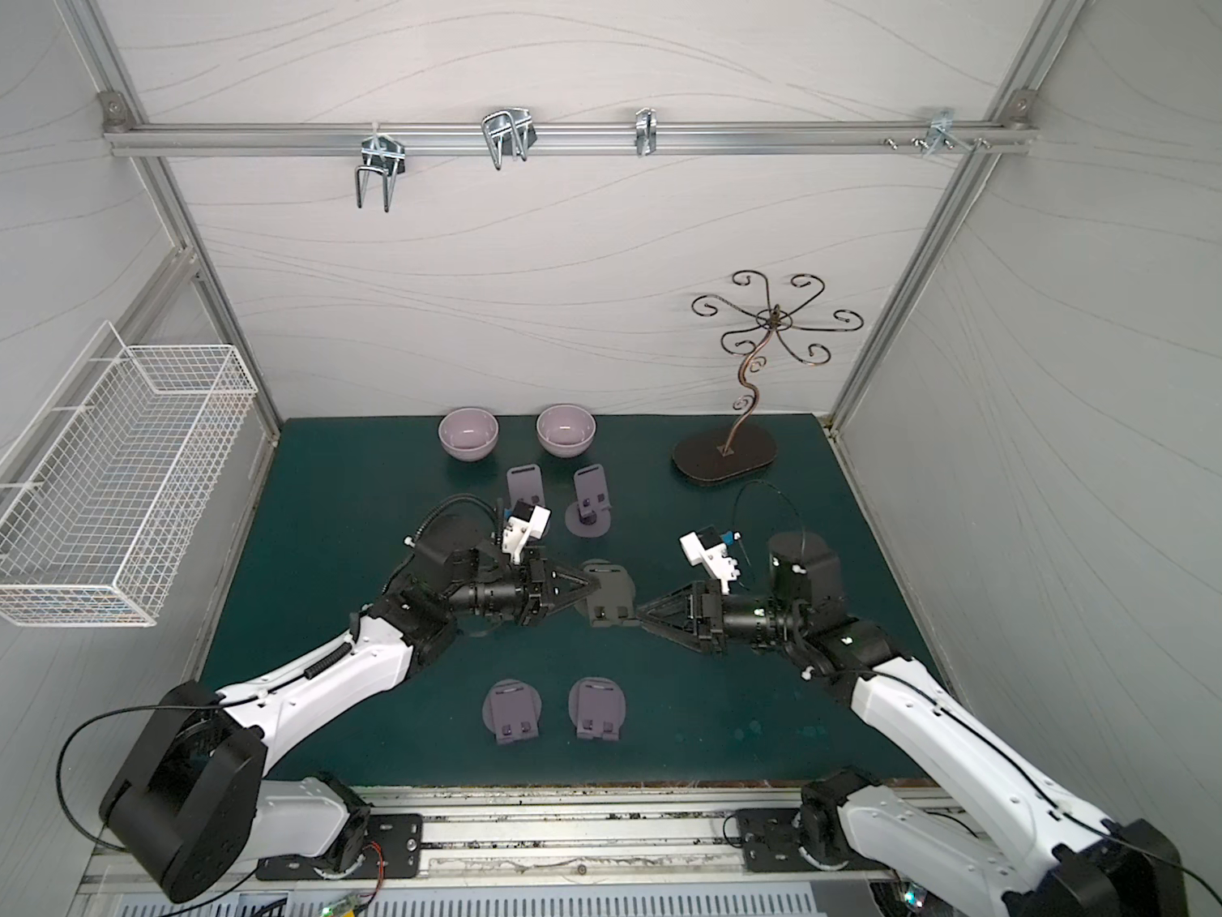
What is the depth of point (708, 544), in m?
0.725
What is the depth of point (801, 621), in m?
0.623
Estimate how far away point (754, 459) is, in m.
1.150
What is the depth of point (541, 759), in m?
0.829
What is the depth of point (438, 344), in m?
1.131
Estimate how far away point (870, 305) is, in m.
1.071
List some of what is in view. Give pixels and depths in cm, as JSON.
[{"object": "brown metal jewelry stand", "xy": [724, 454], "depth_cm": 117.2}]
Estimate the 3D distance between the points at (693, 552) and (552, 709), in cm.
32.6
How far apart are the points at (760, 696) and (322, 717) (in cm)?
64.5
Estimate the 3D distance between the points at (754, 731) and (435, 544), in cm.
55.9
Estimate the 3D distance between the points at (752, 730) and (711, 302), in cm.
66.3
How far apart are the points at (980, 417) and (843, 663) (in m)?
0.553
